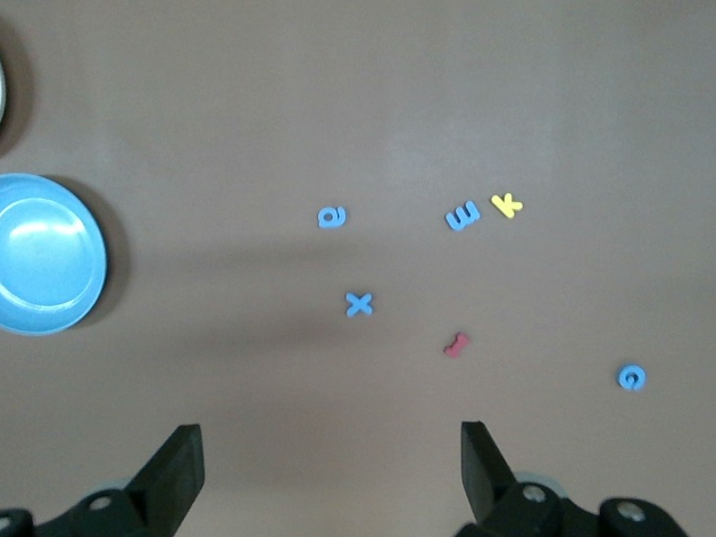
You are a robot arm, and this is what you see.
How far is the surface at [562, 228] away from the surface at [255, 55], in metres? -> 0.422 metres
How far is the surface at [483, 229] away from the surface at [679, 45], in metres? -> 0.300 metres
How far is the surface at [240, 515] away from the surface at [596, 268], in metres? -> 0.576 metres
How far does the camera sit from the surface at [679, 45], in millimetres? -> 496 millimetres
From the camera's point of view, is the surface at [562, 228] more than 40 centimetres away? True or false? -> true
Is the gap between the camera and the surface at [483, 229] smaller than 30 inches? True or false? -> true
